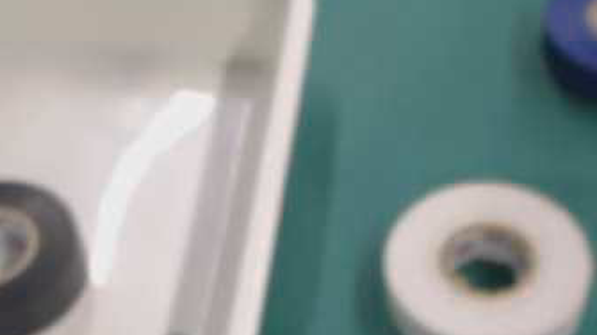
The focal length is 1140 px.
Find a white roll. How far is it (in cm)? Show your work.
Position in the image: (507, 325)
Edges: (384, 277), (592, 277)
Span in pixels = 592 - 384 = 208 px
True span ≈ 7.6 cm
Distance from the camera = focal length · true span / span in pixels = 1140 · 7.6 / 208 = 41.7 cm
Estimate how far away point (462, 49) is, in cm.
51.2
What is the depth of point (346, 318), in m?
0.426
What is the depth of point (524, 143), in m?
0.479
